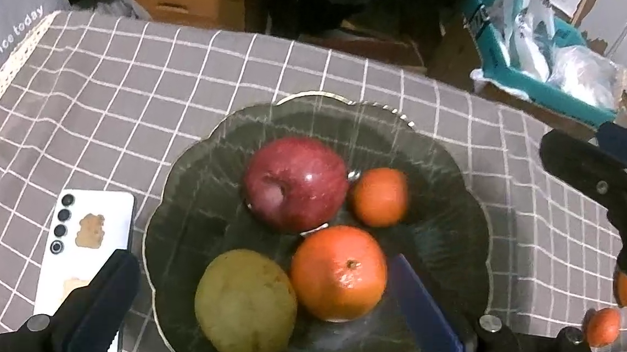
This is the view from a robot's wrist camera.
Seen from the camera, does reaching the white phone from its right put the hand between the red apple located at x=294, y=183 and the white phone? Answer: yes
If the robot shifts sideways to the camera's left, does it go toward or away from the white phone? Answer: toward
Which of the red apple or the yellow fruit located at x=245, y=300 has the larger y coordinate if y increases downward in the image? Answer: the yellow fruit
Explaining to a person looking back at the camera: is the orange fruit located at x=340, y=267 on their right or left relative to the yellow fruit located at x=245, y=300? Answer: left
